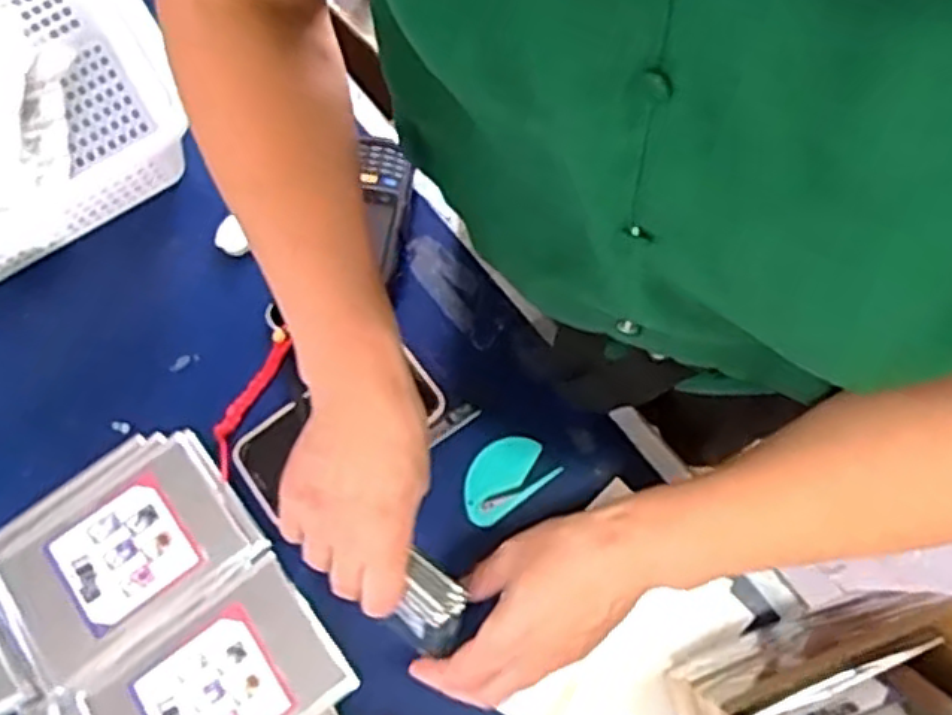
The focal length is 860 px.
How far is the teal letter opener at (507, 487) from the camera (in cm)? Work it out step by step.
Endpoints: (464, 507), (544, 445)
Physical size ≈ 7.4 cm
Size in pixels = √((544 - 464)² + (507 - 445)²) = 101 px
Depth = focal length × physical size / size in pixels = 860 × 7.4 / 101 = 63.0 cm
